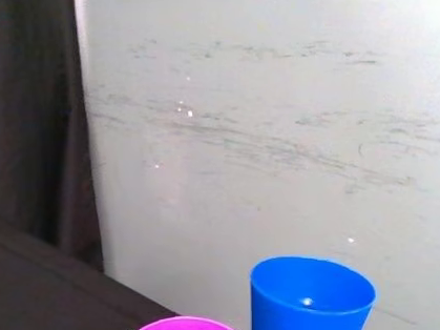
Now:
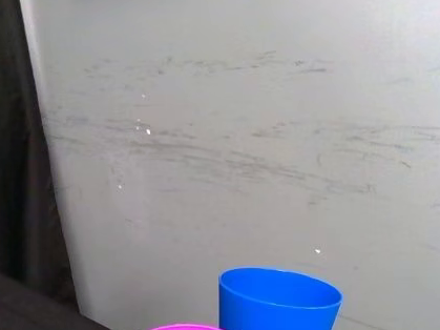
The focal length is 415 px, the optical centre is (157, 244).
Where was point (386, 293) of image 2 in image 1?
[416, 284]
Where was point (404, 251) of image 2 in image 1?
[438, 244]
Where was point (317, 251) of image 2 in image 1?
[350, 240]
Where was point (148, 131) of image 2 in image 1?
[190, 114]
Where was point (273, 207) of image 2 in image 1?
[310, 194]
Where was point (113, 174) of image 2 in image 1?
[151, 154]
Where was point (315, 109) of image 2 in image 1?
[361, 100]
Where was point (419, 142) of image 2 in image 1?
out of view
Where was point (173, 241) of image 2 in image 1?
[206, 222]
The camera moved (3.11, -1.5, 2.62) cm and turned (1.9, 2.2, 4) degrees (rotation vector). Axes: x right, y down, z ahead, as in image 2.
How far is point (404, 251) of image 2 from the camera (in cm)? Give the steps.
In image 1: (438, 244)
Lens distortion: small
Without the rotation = (438, 244) rotated by (-1.9, -2.2, -4) degrees = (415, 239)
Disparity in y = 239 - 251 = -12 px
Pixels from centre = 239 - 244 = -5 px
Depth = (focal length * move down - pixels from centre * move ahead) / disparity = (415 * (-1.5) - (-5) * 2.62) / (-12) = (-622.5 - (-13.1)) / (-12) = -609.4 / (-12) = 50.8 cm
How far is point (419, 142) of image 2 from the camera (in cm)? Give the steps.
In image 1: out of view, so can't triangulate
Estimated depth: about 45.3 cm
